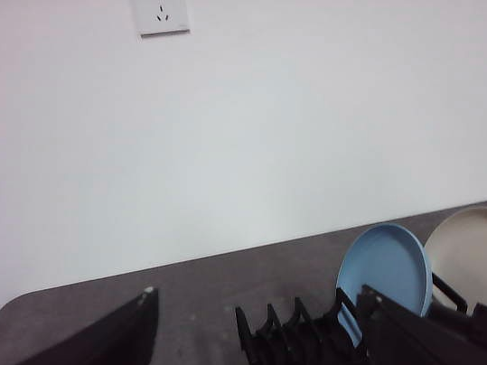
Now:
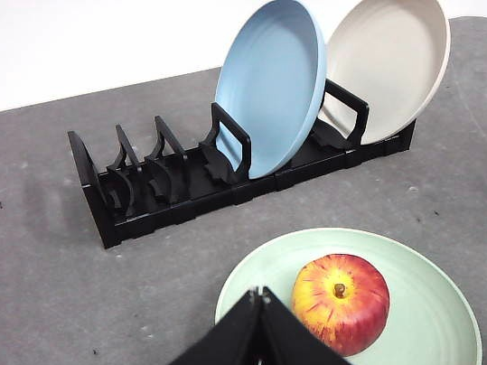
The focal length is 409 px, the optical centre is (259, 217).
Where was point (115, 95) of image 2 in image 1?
[253, 254]
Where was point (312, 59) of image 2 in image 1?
[420, 272]
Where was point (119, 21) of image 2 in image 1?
[263, 202]
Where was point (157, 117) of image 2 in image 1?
[297, 298]
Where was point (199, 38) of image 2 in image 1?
[320, 211]
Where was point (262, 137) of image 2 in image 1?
hidden
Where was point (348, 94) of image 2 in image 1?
[450, 289]
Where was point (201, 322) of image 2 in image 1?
out of view
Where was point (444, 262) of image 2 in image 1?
out of view
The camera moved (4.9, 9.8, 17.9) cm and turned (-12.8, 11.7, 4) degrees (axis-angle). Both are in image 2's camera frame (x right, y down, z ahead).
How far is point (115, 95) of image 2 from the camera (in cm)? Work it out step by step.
Same point in image 1: (253, 254)
Lens distortion: small
With the camera's turn undone = (253, 254) rotated by (12.8, -11.7, -4) degrees = (167, 165)
Shift in y = 165 - 95 = 70 px
Pixels from centre = 165 - 217 = -52 px
Depth = (focal length × move down - pixels from centre × move ahead) / shift = (409 × 9.8 - (-52) × 17.9) / 70 = (4008.2 - (-930.8)) / 70 = 4939 / 70 = 70.6 cm
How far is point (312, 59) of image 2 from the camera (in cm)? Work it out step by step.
Same point in image 1: (420, 272)
Lens distortion: small
With the camera's turn undone = (420, 272) rotated by (12.8, -11.7, -4) degrees = (329, 172)
Shift in y = 172 - 59 = 113 px
Pixels from centre = 172 - 217 = -45 px
Depth = (focal length × move down - pixels from centre × move ahead) / shift = (409 × 9.8 - (-45) × 17.9) / 113 = (4008.2 - (-805.5)) / 113 = 4813.7 / 113 = 42.6 cm
